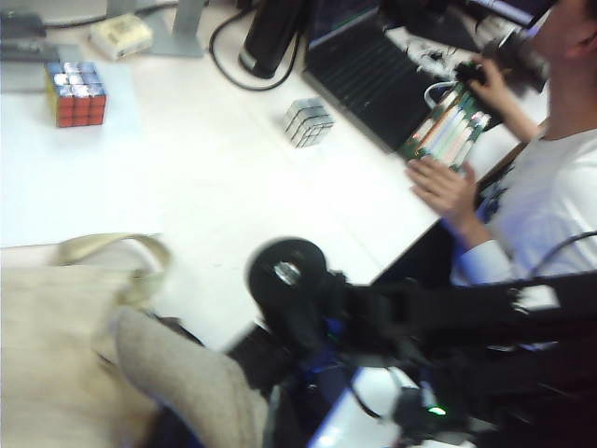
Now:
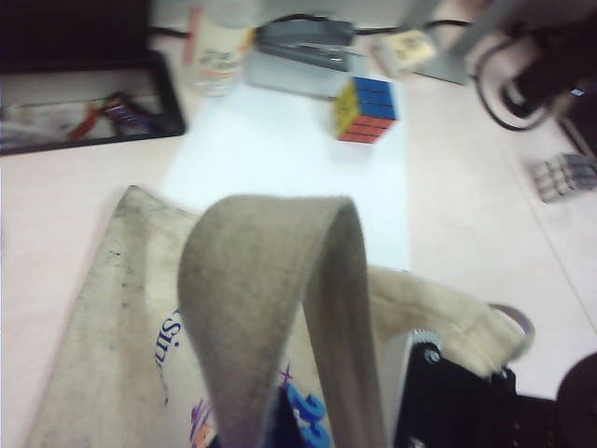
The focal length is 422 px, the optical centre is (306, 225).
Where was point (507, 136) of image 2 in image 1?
[253, 98]
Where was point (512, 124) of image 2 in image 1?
[255, 86]
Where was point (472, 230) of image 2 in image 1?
[224, 183]
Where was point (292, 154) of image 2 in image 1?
[1, 151]
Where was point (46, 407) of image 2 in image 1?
out of view
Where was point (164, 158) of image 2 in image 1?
out of view
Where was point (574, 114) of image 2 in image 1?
[311, 67]
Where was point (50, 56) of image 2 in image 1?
out of view
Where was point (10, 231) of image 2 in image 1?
out of view
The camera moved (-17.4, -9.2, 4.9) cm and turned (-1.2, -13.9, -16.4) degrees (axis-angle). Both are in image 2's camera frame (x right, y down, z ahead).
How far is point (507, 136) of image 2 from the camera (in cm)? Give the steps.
Same point in image 1: (253, 98)
Lens distortion: small
With the camera's turn undone = (253, 98) rotated by (1.2, 13.9, 16.4) degrees = (395, 92)
Parallax in x = 395 - 507 = -112 px
Pixels from centre = 395 - 306 = 89 px
Depth = (focal length × move right - pixels from centre × move ahead) / parallax = (422 × (-17.4) - 89 × 4.9) / (-112) = (-7342.8 - 436.1) / (-112) = -7778.9 / (-112) = 69.5 cm
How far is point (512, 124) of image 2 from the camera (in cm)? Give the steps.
Same point in image 1: (255, 86)
Lens distortion: small
With the camera's turn undone = (255, 86) rotated by (1.2, 13.9, 16.4) degrees = (400, 80)
Parallax in x = 400 - 512 = -112 px
Pixels from centre = 400 - 306 = 94 px
Depth = (focal length × move right - pixels from centre × move ahead) / parallax = (422 × (-17.4) - 94 × 4.9) / (-112) = (-7342.8 - 460.6) / (-112) = -7803.4 / (-112) = 69.7 cm
